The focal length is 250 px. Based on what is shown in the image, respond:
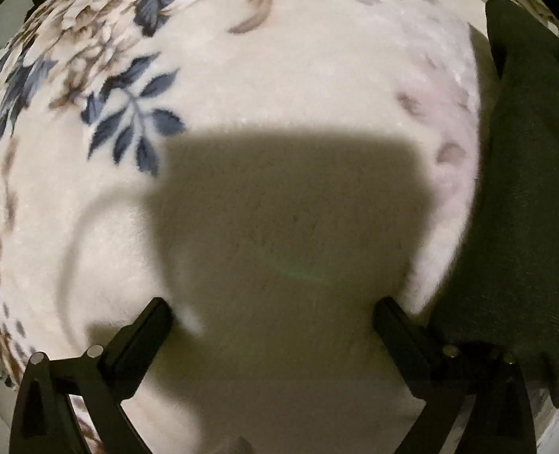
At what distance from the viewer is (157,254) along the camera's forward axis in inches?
3.02

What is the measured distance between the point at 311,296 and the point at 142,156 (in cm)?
7.9

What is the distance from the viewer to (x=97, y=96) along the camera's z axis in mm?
78

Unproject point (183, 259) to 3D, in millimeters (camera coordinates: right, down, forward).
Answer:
(-32, 11, 77)

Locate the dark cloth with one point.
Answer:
[529, 196]

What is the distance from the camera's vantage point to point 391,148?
0.083m

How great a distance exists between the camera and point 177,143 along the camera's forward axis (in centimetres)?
7.9

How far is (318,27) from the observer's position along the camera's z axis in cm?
8.4

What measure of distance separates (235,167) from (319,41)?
0.070 m

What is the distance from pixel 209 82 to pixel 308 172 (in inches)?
2.10

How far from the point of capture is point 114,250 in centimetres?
7.6

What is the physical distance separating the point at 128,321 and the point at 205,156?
0.069 metres

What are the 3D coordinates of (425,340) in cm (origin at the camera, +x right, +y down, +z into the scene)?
(4.8, 3.8, 6.3)

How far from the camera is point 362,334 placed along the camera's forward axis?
7.9cm

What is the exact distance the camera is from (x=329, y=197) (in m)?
0.080
